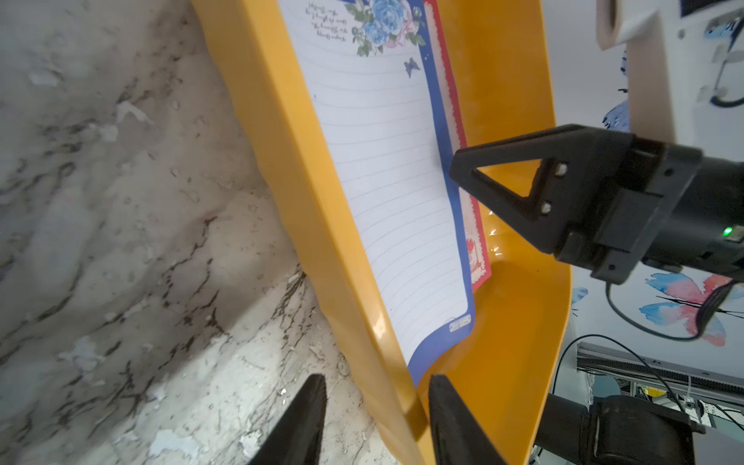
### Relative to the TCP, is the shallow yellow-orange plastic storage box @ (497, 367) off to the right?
Yes

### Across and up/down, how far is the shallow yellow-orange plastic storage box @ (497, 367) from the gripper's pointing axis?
Right 10.1 centimetres, down 9.9 centimetres

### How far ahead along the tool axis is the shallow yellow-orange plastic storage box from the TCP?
~8.4 centimetres

